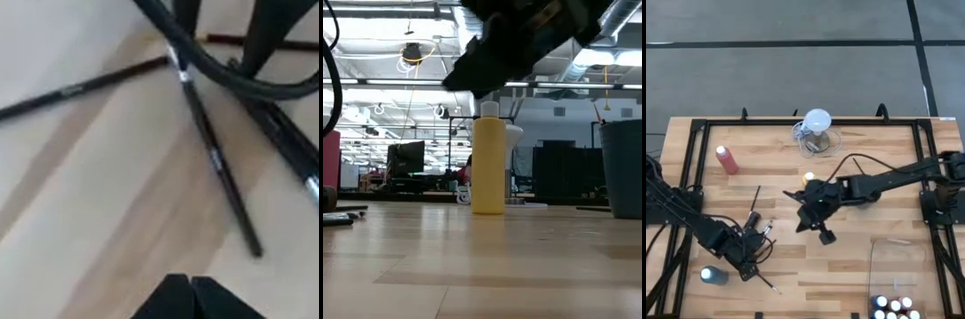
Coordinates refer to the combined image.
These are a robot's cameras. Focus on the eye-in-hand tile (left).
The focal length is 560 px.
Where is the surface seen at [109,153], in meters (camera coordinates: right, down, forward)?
(-0.026, -0.003, 0.282)

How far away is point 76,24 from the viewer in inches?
13.24

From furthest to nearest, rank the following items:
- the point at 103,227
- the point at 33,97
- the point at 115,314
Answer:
the point at 33,97
the point at 103,227
the point at 115,314

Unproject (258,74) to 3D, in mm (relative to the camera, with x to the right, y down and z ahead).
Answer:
(53, -45, 309)

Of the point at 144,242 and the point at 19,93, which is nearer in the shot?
the point at 144,242

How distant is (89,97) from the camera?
11.97 inches

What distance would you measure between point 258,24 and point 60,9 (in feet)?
0.436

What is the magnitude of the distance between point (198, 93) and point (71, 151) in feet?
0.245

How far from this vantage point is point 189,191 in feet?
0.878

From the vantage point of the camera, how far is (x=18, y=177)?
27.5 centimetres

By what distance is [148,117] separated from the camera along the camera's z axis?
294 mm

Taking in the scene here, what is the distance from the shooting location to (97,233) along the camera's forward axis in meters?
0.256

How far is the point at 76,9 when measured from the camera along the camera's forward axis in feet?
1.129

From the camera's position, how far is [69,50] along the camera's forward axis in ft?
1.064

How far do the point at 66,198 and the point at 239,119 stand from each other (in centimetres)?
9.8

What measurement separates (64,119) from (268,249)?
125 millimetres

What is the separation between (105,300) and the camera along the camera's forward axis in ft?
0.777

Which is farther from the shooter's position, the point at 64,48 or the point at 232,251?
the point at 64,48

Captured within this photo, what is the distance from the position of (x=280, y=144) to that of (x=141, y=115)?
2.86 inches

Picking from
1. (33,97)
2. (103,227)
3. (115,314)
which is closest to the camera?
(115,314)

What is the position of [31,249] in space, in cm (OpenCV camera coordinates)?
(-5.9, 4.1, 25.2)
